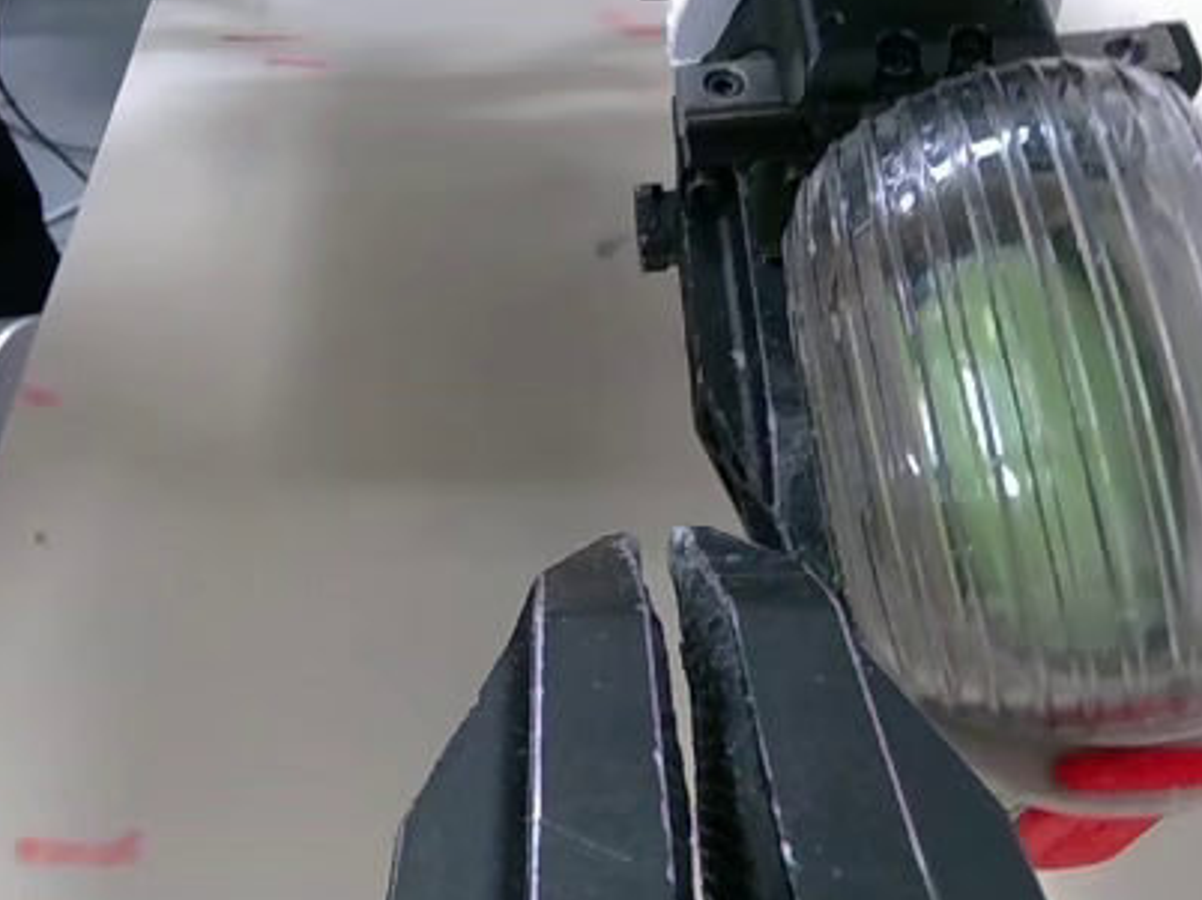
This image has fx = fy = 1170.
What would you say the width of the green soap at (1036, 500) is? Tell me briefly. Approximately 1.6 centimeters.
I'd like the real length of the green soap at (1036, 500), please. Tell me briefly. Probably 3.6 centimeters.
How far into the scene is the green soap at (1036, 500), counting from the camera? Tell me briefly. Looks like 10.1 centimeters.
